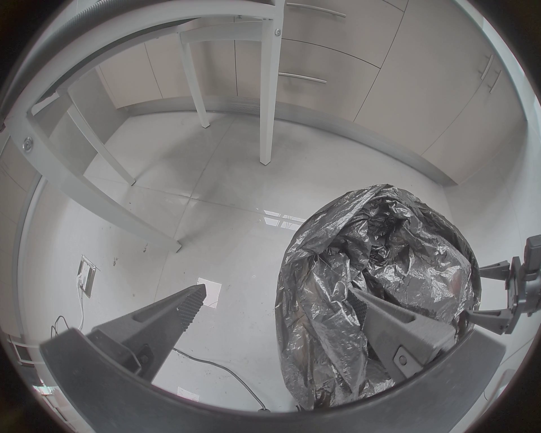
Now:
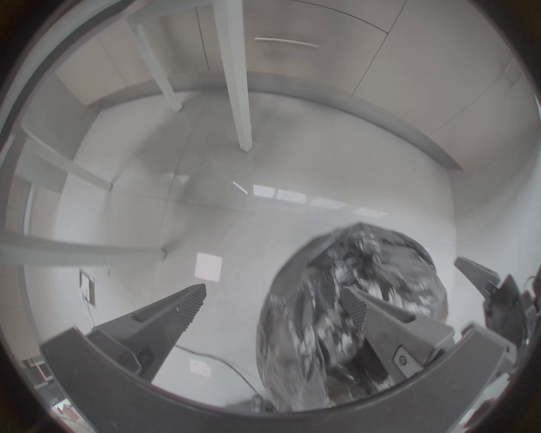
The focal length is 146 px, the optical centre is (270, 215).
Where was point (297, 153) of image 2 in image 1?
[308, 169]
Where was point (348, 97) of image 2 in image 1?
[350, 125]
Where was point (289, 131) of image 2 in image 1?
[301, 151]
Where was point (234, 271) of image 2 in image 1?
[248, 267]
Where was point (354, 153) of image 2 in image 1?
[356, 172]
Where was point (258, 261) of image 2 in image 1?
[272, 258]
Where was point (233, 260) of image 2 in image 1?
[248, 257]
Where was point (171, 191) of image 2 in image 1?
[195, 191]
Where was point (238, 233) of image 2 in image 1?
[255, 232]
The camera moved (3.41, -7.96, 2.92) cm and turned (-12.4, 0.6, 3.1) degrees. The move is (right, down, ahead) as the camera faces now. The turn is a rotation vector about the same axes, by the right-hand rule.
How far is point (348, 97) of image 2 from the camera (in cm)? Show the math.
Same point in image 1: (350, 125)
Lens distortion: too large to triangulate
Estimated depth ~ 37.5 cm
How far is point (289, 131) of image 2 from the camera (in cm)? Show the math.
Same point in image 1: (301, 151)
Lens distortion: too large to triangulate
Estimated depth ~ 40.9 cm
